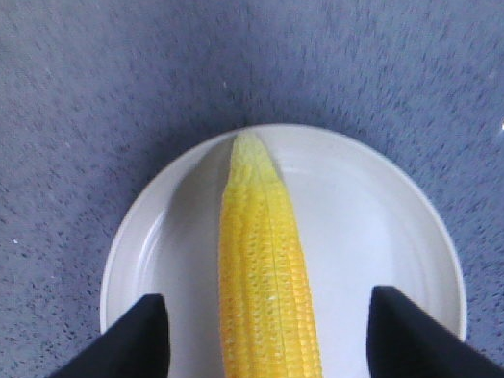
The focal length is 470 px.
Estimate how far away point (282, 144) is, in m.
0.278
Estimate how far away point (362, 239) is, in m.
0.281
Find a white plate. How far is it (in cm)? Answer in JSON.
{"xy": [370, 227], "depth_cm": 28.2}
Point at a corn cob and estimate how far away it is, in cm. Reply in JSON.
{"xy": [268, 332], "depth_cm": 23.1}
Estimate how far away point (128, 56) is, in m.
0.322
